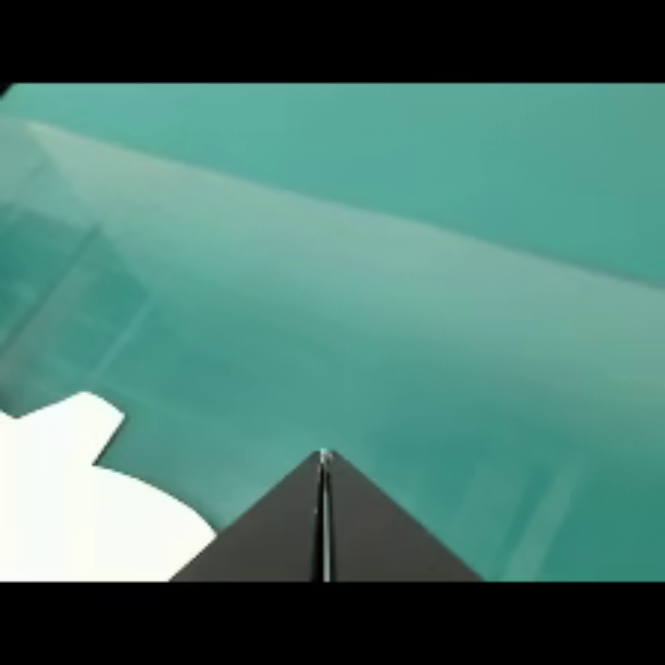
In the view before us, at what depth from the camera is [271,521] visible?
4.94 inches

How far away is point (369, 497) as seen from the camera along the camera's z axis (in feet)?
0.445

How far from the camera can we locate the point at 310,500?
0.449ft

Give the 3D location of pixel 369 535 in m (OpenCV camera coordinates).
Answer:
(0.014, 0.029, 0.118)

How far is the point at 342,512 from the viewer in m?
0.130

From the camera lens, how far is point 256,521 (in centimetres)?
12.6

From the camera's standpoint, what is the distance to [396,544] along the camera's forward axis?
11.4 centimetres

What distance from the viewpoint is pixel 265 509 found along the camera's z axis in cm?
13.1

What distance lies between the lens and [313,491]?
0.142 m

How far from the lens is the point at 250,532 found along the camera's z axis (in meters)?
0.121
